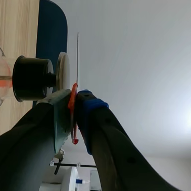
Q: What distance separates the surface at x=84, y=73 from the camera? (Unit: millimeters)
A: approximately 1382 mm
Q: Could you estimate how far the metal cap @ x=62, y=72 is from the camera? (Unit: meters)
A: approximately 0.148 m
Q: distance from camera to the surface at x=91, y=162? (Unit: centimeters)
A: approximately 253.3 cm
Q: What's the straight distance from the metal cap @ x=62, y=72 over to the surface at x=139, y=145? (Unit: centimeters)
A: approximately 229.0 cm
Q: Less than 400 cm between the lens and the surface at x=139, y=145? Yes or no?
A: yes
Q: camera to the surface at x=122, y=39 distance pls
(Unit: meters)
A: approximately 1.146 m
